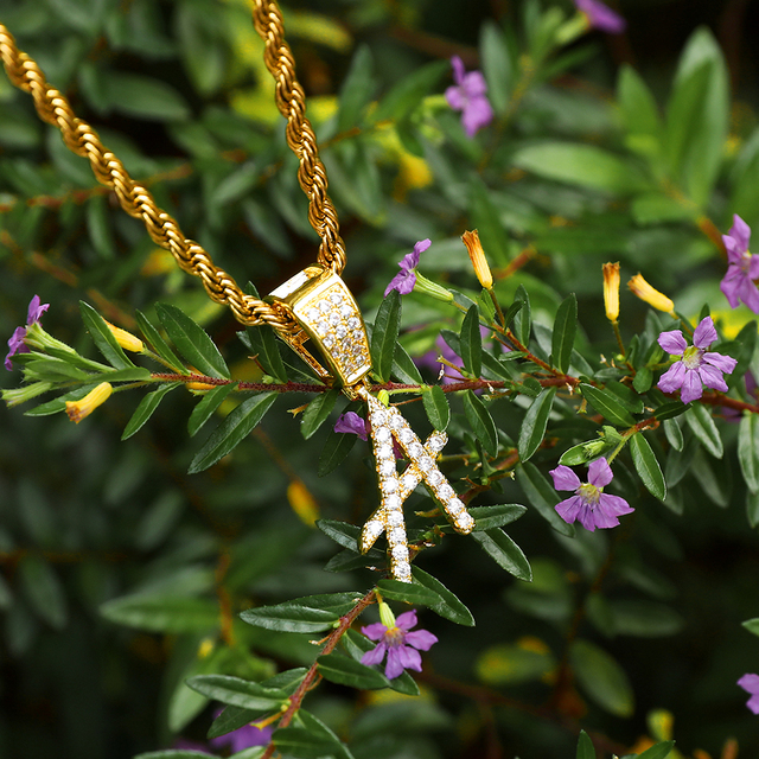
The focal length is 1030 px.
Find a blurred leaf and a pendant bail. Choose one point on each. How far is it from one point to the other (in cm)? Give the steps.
Blurred leaf: at (233, 431), depth ≈ 12.5 cm
Pendant bail: at (325, 324), depth ≈ 12.5 cm
Gap across the image ≈ 1.7 cm
Depth gap = 12.5 − 12.5 = 0.0 cm
Distance = √(gap across the image² + depth gap²) = √(1.7² + 0.0²) = 1.7 cm
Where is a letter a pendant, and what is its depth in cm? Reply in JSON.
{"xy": [386, 423], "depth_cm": 12.7}
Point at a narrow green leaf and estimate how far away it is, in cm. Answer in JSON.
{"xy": [237, 691], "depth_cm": 11.8}
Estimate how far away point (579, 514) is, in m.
0.122
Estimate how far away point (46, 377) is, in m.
0.120
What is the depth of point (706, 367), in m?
0.123
